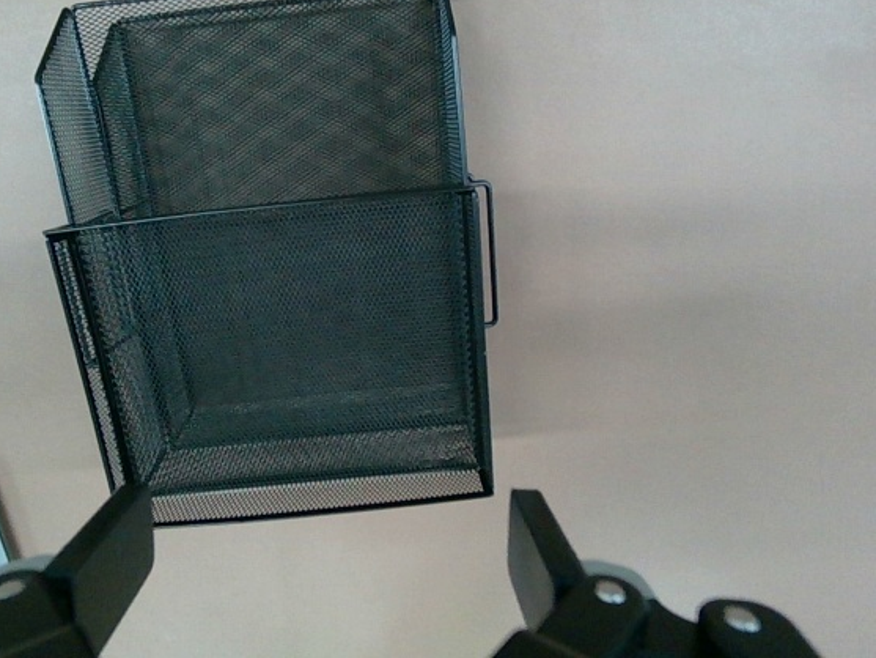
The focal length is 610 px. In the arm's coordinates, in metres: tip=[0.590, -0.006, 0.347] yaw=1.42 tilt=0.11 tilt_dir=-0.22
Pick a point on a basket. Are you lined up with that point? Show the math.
Basket: at (269, 265)
Where the gripper would land: (362, 259)
Gap right in the image ≈ -0.077 m
Gap up in the image ≈ -0.004 m
Image right, in the arm's axes = (cos(yaw), sin(yaw)) = (cos(1.42), sin(1.42)) = (0.150, 0.989)
Image up, in the arm's axes = (-sin(yaw), cos(yaw)) = (-0.989, 0.150)
Move = gap right × image right + gap up × image up = -0.077 × (0.150, 0.989) + (-0.004) × (-0.989, 0.150) = (-0.008, -0.077) m
New position = tip + move = (0.590, -0.006) + (-0.008, -0.077) = (0.582, -0.083) m
Length of the move = √((-0.008)² + (-0.077)²) = 0.077 m
Lined up (within 0.02 m)? 0.077 ≥ 0.02, so no
